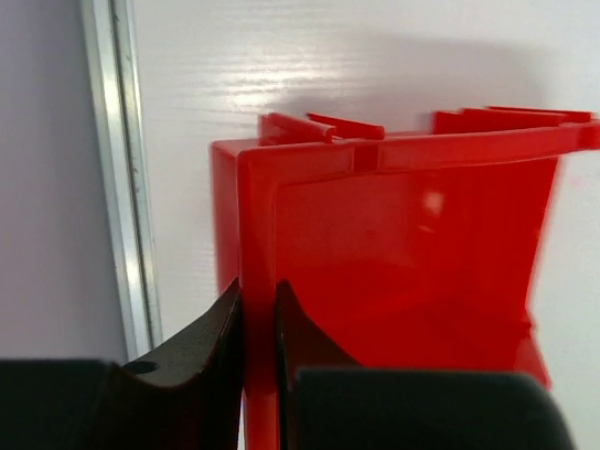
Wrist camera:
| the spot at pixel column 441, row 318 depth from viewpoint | 22.3 centimeters. |
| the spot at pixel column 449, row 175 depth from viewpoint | 22.2 centimeters. |
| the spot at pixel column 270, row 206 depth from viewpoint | 11.0 centimeters. |
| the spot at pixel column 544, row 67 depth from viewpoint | 22.8 centimeters. |
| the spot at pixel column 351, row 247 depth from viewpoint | 21.2 centimeters. |
